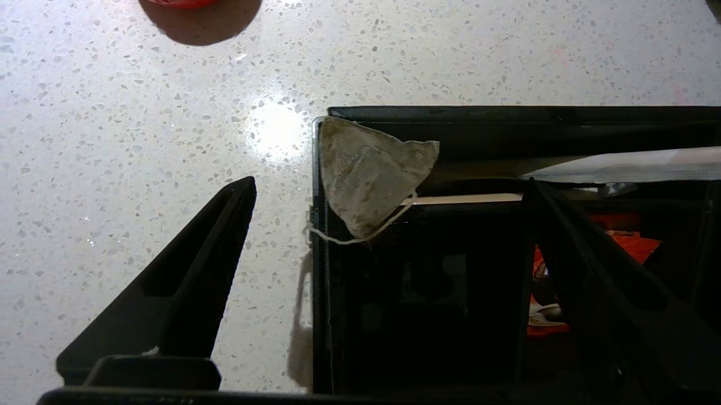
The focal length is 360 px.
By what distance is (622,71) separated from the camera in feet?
0.78

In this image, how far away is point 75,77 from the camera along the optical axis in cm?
21.4

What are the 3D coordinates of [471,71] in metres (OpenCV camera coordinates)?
(0.070, -0.086, 0.230)

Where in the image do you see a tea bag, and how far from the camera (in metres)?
(372, 169), 0.110 metres

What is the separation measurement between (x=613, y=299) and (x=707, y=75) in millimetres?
272

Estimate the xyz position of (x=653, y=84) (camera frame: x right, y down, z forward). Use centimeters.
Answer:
(19.7, -8.2, 23.9)

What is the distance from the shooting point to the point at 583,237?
9.3 centimetres

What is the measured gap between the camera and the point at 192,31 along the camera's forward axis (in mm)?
220

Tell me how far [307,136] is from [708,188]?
19.4 centimetres

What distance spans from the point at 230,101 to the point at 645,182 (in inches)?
8.71

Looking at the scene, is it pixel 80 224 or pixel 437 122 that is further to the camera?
pixel 80 224

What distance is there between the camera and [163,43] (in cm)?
21.9

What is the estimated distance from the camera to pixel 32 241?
0.686 feet

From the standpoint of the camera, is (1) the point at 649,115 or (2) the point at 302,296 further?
(2) the point at 302,296

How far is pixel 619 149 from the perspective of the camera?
6.19 inches

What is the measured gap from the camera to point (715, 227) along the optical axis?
0.15 meters

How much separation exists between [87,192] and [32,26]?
105 millimetres
